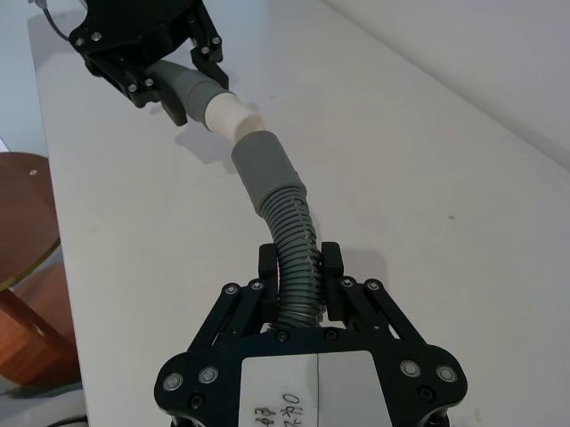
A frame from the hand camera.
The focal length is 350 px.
[request] depth of the point at (240, 298)
Use meters. Round it.
[reply] It's roughly 0.15 metres from the lens.
[request] I need to know if the point at (506, 341) is closer than 0.4 metres to the camera. True or false?
[reply] True.
[request] Calculate the distance from the point at (506, 341) to the point at (197, 36). Use meters. Round it.
[reply] Just about 0.29 metres.
[request] I'd like the distance from the camera to the point at (349, 22). Use meters. Round it.
[reply] It's roughly 0.54 metres from the lens.
[request] Which is farther out, the point at (442, 245) or the point at (362, 15)?
[reply] The point at (362, 15) is the farther one.
[request] Between the point at (349, 22) and the point at (442, 245), what's the distance? Use meters. Round it.
[reply] I get 0.41 metres.
[request] Which is nearer to us in this shot, the point at (197, 36) or the point at (35, 180)?
[reply] Closer: the point at (197, 36)
